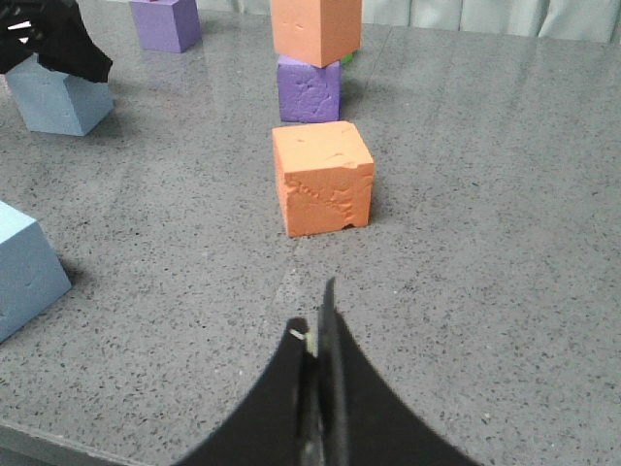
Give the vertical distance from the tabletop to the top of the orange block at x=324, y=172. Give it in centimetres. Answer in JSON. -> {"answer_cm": 6.1}
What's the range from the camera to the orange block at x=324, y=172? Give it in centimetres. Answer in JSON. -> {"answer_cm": 32.3}
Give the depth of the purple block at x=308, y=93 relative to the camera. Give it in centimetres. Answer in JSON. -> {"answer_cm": 46.3}
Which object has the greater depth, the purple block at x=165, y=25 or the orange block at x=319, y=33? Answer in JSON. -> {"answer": "purple block"}
